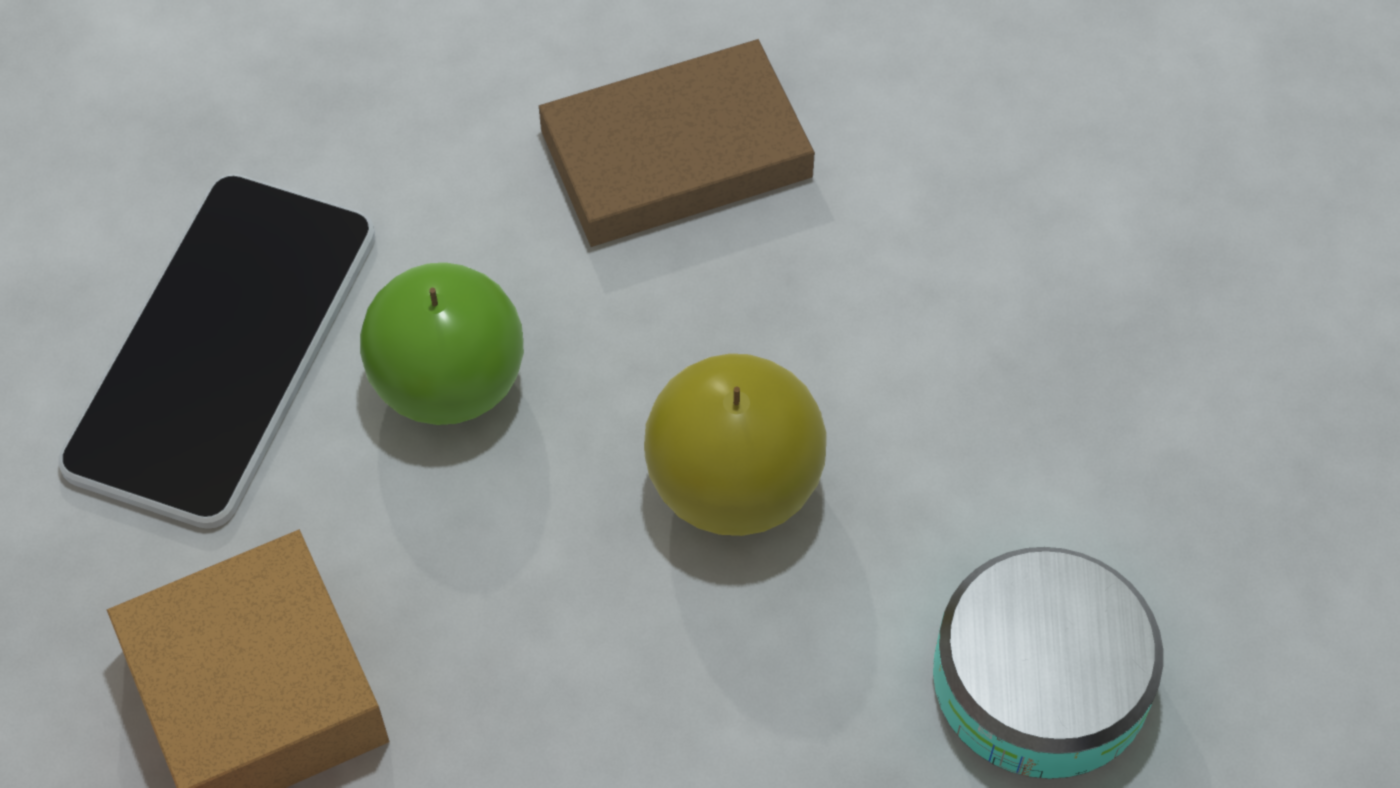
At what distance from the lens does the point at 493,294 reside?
958 mm

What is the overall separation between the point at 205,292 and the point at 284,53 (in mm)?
136

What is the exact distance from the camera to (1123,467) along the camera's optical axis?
97.8 cm

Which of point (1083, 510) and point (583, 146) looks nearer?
point (1083, 510)

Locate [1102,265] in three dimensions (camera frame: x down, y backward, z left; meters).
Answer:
(-0.055, -1.027, -0.173)

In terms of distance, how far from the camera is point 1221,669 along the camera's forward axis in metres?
0.933

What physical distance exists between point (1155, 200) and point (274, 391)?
15.32 inches

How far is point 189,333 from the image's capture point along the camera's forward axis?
1.000 metres

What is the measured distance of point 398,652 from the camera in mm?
937

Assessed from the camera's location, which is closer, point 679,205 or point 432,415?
point 432,415

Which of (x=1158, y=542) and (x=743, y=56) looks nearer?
(x=1158, y=542)

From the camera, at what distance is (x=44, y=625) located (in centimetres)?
94.3

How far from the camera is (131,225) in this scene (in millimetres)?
1038

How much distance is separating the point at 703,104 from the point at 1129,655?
1.027 ft

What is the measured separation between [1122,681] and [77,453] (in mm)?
428

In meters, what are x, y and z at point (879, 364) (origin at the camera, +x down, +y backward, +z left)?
(-0.012, -1.003, -0.075)

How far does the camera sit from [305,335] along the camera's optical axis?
1.000 metres
